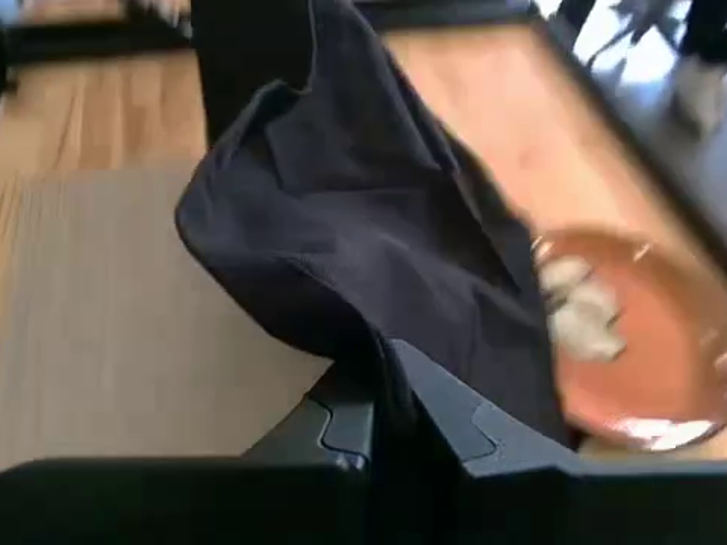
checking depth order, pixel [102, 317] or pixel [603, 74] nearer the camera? pixel [102, 317]
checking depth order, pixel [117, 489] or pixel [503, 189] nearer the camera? pixel [117, 489]
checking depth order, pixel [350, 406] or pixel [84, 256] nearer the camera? pixel [350, 406]
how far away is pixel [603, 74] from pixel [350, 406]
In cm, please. 70.9cm
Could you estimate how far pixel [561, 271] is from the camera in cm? 46.8cm
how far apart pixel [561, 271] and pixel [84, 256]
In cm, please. 44.6cm
